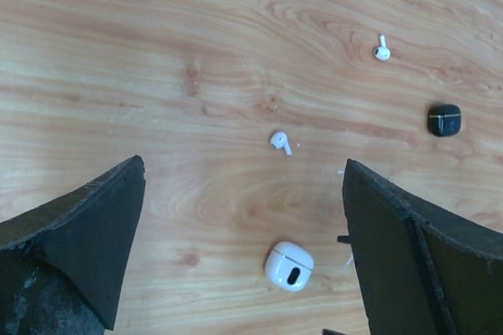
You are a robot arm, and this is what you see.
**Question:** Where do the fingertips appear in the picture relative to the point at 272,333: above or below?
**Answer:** Above.

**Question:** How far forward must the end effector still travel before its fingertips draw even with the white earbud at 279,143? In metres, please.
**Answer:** 0.156 m.

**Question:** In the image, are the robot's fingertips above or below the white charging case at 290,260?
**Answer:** Above.

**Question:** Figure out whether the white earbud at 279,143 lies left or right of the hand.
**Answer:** Right.

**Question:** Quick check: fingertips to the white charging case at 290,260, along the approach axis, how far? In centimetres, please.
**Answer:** 6.0 cm.

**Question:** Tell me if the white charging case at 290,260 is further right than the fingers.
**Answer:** Yep.

